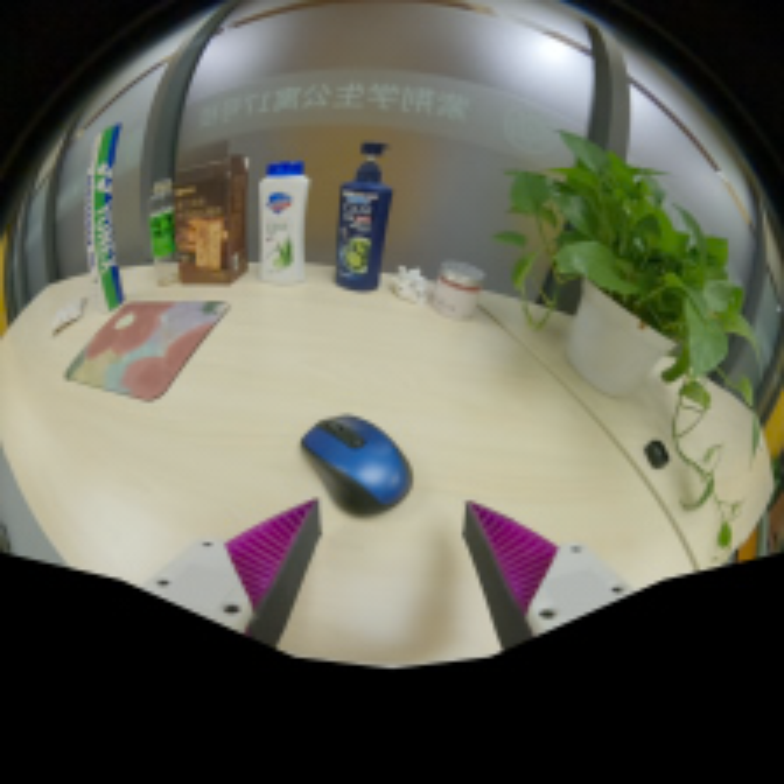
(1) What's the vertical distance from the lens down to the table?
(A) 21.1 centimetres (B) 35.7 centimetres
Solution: (A)
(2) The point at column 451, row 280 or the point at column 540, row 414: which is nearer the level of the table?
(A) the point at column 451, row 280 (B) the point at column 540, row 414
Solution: (B)
